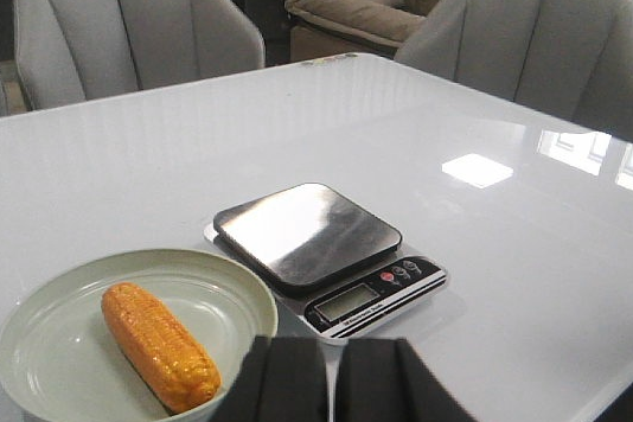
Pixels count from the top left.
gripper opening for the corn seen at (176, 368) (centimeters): 4.1
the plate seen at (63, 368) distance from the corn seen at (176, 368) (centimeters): 10.1
